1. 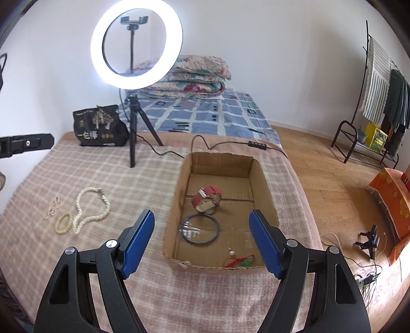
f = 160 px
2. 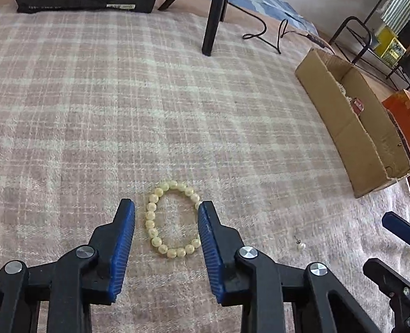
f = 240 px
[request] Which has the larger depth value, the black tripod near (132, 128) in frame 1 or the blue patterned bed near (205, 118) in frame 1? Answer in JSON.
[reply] {"answer": "blue patterned bed"}
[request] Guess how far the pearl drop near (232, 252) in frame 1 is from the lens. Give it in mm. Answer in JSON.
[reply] {"answer_mm": 236}
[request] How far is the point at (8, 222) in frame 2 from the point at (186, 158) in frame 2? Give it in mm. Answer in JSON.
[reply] {"answer_mm": 168}
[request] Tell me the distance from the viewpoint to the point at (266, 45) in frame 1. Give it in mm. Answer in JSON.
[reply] {"answer_mm": 1051}
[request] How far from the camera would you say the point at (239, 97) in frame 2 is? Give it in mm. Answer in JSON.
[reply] {"answer_mm": 299}
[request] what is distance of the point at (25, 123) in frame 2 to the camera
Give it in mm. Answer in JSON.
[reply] {"answer_mm": 170}
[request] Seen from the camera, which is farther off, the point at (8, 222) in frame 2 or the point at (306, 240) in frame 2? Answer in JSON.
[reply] {"answer": "point at (306, 240) in frame 2"}
